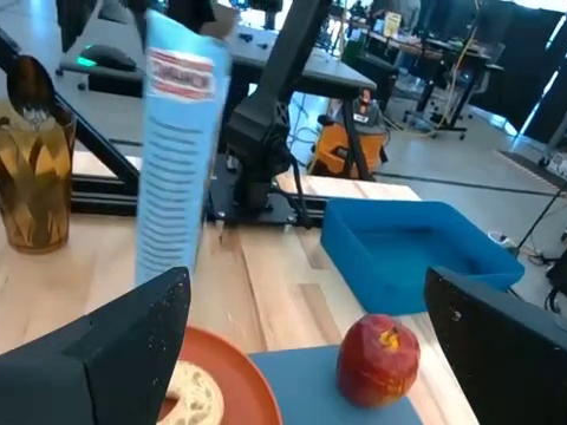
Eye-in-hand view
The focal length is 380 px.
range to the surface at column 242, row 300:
1.5 feet.
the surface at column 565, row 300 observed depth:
6.9 feet.
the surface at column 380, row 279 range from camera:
1.5 feet.
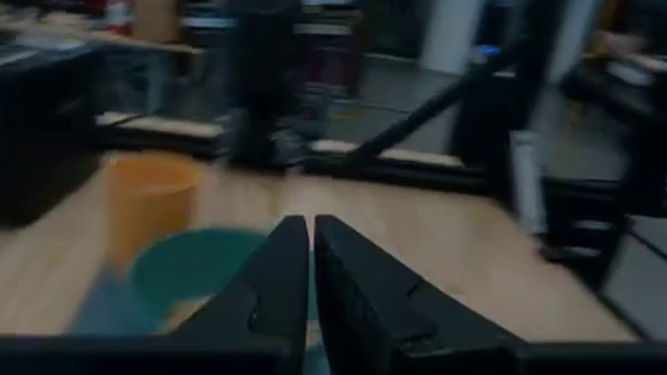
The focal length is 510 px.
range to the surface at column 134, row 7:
8.5 feet.
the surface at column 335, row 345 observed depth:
0.3 feet.
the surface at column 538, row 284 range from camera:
1.9 feet.
